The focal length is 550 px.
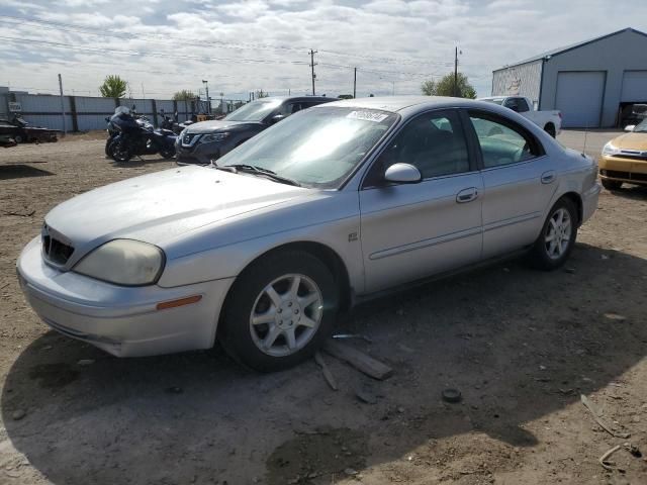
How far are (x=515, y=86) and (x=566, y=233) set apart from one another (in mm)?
39959

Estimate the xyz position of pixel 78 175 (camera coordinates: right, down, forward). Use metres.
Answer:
(-5.27, -1.45, 11.74)

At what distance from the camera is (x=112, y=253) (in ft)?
9.19

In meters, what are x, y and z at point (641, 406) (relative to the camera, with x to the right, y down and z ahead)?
(1.72, 0.89, 2.95)

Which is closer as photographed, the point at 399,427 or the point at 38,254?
the point at 399,427

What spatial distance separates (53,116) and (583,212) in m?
33.5

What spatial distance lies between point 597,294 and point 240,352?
3.16 metres

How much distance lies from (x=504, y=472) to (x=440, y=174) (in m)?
2.13

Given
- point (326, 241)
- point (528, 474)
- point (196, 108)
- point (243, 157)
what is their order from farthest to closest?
1. point (196, 108)
2. point (243, 157)
3. point (326, 241)
4. point (528, 474)

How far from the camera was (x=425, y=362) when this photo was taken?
342cm

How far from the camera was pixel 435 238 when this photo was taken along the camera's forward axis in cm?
385

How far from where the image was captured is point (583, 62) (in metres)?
36.4

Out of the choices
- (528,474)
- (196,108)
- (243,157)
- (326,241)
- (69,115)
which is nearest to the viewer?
(528,474)

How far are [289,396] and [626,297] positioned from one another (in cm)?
310

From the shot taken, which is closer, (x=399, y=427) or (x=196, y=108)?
(x=399, y=427)

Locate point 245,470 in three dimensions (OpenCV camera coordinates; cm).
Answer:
(-35, 101, 243)

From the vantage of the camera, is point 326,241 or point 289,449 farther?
point 326,241

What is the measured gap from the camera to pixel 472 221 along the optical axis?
4.08m

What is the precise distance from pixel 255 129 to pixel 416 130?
306 inches

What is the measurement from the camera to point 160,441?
8.56ft

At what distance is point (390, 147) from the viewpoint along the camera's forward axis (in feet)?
12.0

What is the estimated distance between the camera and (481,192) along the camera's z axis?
409 cm

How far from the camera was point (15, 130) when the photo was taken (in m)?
13.4
